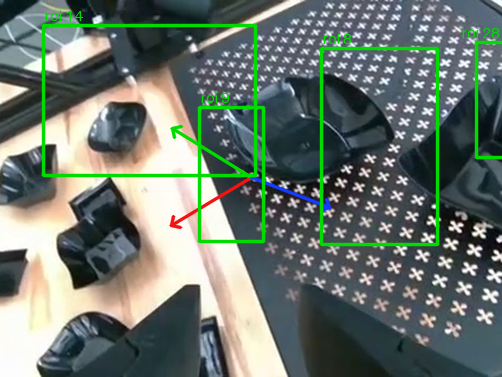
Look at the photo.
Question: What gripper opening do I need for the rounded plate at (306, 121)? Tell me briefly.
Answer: Maybe 0.084 m.

